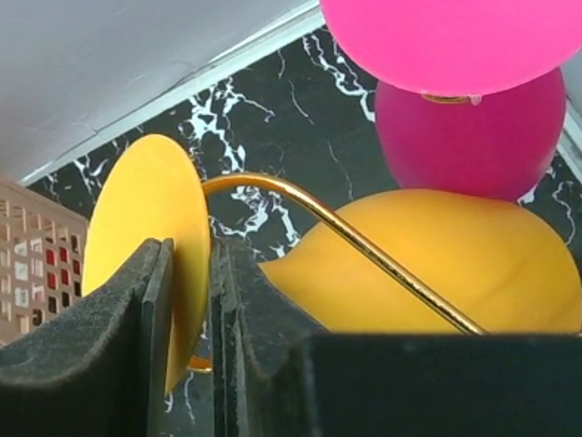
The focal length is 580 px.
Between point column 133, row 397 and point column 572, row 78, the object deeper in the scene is point column 572, row 78.
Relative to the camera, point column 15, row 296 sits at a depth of 0.42 m.
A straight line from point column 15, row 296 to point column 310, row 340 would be 0.44 m long.
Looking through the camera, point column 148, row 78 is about 0.57 m away.
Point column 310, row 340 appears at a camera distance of 0.04 m.
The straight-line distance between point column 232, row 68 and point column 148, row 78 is 0.09 m.
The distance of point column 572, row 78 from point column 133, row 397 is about 0.49 m.
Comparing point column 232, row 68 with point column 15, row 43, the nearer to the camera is point column 15, row 43.
